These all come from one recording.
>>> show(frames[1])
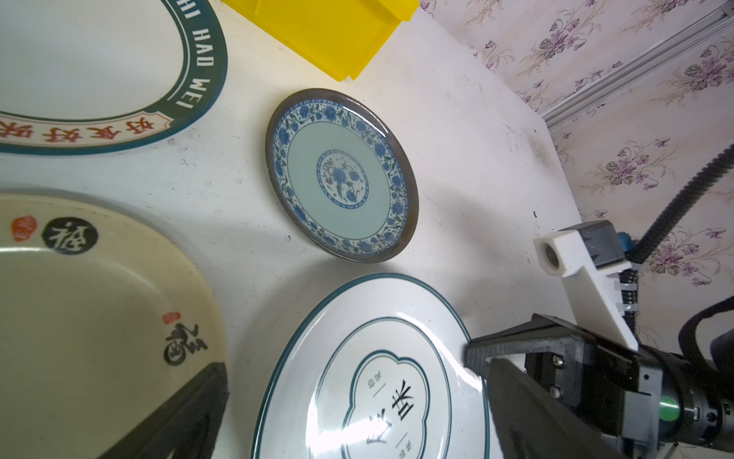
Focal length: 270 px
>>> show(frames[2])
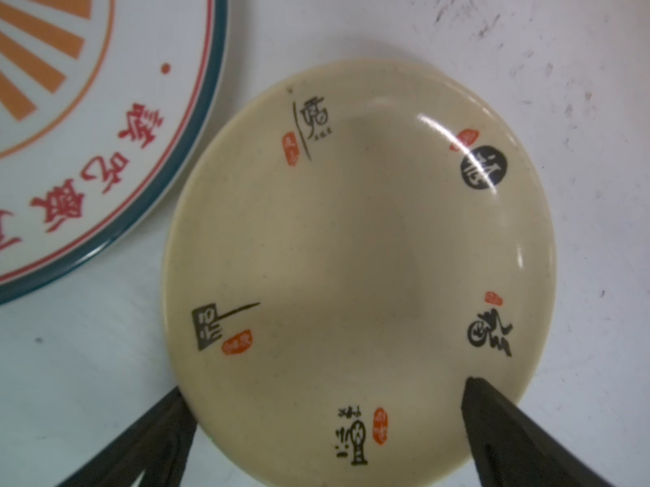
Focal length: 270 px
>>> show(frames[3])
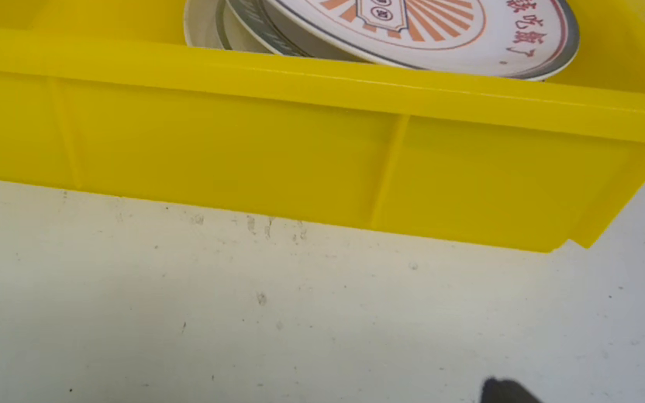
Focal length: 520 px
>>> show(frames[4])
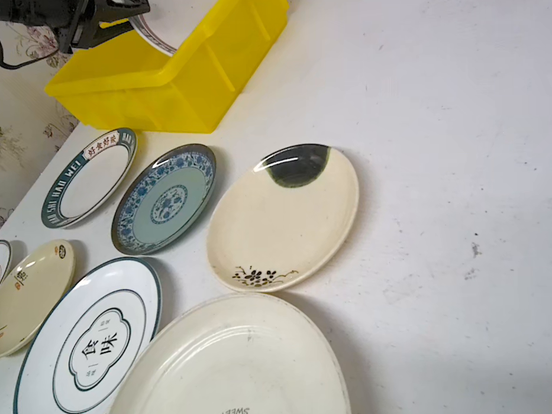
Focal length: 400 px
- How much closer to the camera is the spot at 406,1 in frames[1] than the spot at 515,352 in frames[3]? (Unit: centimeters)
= 5.1
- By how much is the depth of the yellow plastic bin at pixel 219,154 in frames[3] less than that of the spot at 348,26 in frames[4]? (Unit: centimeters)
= 28.7
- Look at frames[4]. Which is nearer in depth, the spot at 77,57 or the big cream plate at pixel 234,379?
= big cream plate at pixel 234,379
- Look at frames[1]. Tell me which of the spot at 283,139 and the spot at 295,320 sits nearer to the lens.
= spot at 295,320
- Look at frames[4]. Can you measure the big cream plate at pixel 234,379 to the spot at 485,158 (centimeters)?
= 24.6
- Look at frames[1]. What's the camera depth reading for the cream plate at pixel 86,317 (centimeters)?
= 11.8
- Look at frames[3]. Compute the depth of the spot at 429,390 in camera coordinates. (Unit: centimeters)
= 23.7
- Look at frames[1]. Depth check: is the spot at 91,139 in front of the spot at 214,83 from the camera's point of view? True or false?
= True.
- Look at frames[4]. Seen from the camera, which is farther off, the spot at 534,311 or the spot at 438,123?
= spot at 438,123
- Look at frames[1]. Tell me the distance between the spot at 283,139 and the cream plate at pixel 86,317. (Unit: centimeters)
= 14.7
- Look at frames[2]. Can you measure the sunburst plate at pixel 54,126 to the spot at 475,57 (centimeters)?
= 16.1
